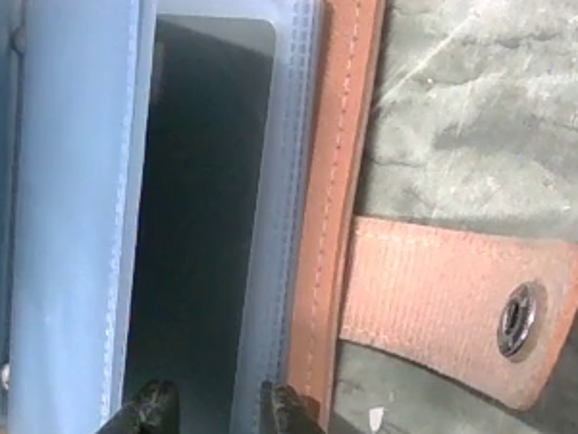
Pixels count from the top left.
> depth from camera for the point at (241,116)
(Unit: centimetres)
about 14.8 cm
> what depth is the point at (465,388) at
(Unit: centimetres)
about 13.6 cm
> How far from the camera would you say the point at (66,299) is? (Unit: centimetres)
about 13.8 cm
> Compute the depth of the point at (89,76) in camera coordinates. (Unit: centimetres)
about 13.0 cm
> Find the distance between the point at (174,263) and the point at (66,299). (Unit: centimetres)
about 2.5 cm
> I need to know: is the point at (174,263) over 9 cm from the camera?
yes
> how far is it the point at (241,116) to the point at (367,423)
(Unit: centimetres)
about 5.8 cm
